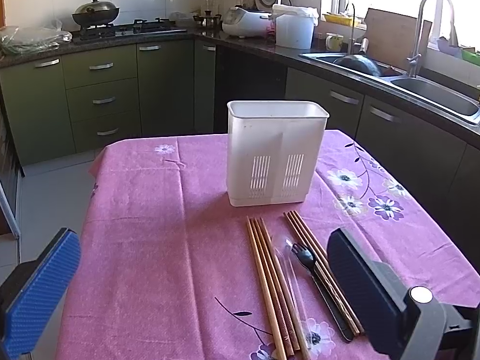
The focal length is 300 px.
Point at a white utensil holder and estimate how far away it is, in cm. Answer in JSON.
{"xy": [276, 154], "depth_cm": 42.5}
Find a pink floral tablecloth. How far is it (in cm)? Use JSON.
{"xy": [167, 268], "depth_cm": 36.2}
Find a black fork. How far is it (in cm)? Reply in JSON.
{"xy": [317, 282], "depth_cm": 33.2}
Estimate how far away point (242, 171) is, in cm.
43.5
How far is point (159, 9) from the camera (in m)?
2.230
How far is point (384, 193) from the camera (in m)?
0.494
